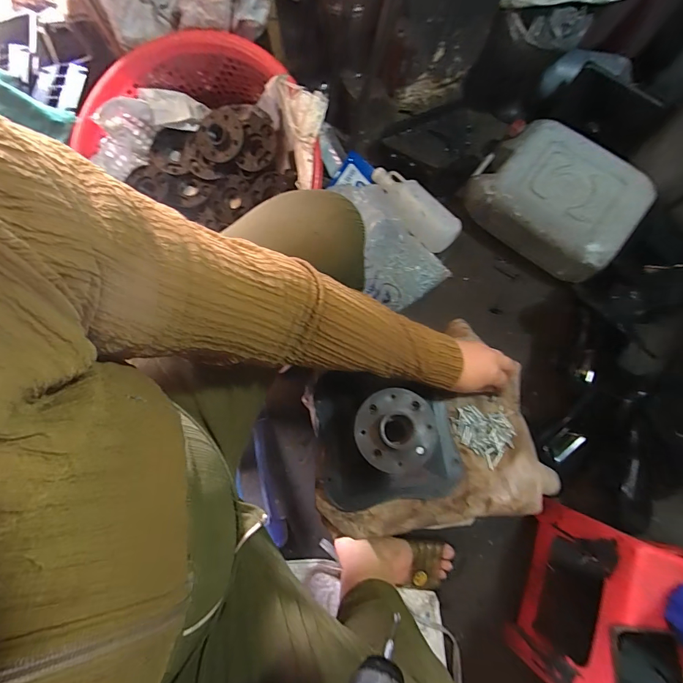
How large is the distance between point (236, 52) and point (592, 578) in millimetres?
1104

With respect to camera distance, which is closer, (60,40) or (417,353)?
(417,353)

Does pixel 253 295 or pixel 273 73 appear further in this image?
pixel 273 73

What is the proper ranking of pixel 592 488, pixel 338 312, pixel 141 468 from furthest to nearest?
pixel 592 488, pixel 338 312, pixel 141 468

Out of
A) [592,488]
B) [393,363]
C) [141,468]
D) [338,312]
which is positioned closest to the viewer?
[141,468]

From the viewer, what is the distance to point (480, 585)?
0.693 meters

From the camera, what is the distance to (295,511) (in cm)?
74.3

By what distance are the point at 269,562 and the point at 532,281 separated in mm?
757

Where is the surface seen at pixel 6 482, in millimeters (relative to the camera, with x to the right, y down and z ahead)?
(-121, 51, 137)

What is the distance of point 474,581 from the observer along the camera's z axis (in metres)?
0.700

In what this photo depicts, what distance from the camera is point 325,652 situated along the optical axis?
352mm

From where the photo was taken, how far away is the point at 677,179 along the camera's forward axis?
0.759 meters

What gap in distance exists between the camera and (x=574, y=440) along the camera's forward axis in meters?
0.741

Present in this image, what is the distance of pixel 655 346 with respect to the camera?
2.445 ft

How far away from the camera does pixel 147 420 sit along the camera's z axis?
8.56 inches

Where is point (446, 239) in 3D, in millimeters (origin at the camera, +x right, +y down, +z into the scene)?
(225, -218, 811)

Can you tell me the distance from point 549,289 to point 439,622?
2.265 feet

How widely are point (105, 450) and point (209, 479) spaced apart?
0.598 ft

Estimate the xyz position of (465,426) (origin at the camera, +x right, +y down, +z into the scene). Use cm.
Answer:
(16.9, 11.7, 51.7)

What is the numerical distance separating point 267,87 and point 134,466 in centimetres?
66.3

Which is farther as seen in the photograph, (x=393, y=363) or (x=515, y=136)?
(x=515, y=136)

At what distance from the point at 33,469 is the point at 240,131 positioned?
75.5 centimetres

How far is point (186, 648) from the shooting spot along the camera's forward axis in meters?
0.319
